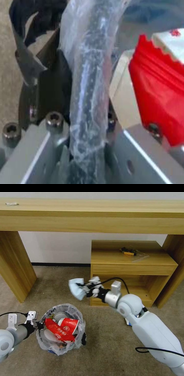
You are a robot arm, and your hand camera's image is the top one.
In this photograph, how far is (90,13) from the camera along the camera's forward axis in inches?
4.21

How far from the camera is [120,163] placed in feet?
0.326

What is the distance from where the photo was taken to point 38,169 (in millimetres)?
81

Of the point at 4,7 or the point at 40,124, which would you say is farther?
the point at 4,7

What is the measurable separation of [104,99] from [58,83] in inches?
1.38

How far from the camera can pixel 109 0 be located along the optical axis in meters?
0.108

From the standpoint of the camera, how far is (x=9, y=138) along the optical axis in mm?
93

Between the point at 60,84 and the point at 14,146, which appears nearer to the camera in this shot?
the point at 14,146

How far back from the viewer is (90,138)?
95mm

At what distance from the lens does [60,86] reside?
124 mm

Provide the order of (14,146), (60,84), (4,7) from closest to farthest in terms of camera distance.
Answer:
(14,146), (60,84), (4,7)

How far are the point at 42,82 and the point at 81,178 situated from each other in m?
0.051

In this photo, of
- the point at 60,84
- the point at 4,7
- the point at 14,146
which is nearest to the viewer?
the point at 14,146

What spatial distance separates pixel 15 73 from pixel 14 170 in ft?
1.150

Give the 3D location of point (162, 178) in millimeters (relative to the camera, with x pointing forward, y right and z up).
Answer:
(78, 22, -21)

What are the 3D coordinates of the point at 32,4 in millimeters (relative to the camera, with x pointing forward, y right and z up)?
(175, -51, 57)

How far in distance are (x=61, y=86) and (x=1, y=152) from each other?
5.0cm

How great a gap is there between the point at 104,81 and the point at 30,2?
0.108 metres

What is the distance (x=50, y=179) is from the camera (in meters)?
0.097

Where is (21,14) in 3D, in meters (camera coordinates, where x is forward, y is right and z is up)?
(0.172, -0.060, 0.049)

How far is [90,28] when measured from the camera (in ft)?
0.341
